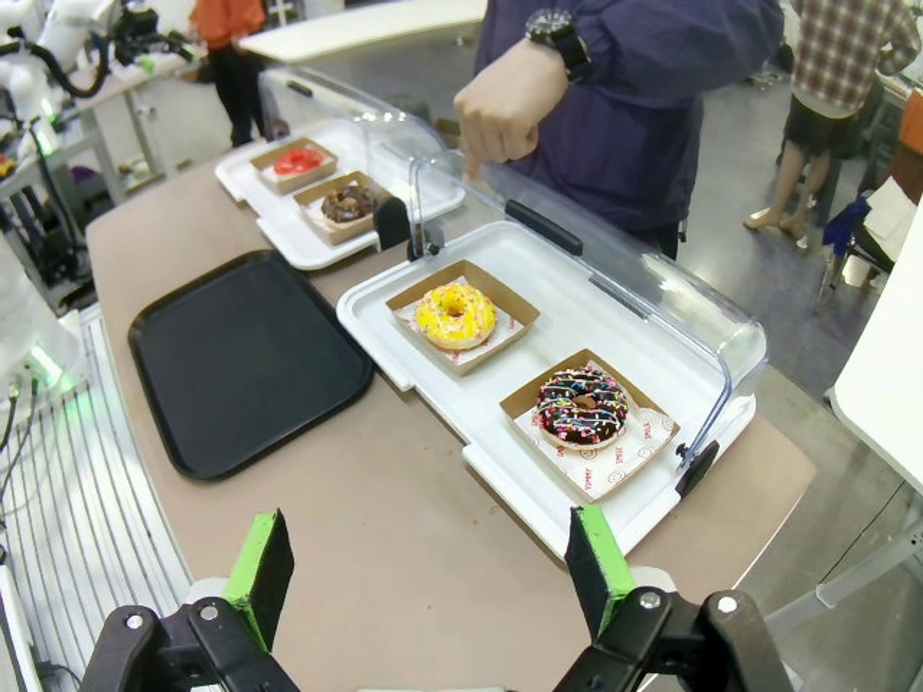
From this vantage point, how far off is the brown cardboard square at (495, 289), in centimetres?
Approx. 65.3 centimetres.
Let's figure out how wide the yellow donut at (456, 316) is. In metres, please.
Approx. 0.093 metres.
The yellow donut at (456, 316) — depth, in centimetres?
Approx. 62.3 centimetres.
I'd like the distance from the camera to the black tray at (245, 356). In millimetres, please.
Approx. 620 millimetres.
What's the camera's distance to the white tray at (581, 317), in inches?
Approx. 25.3 inches.
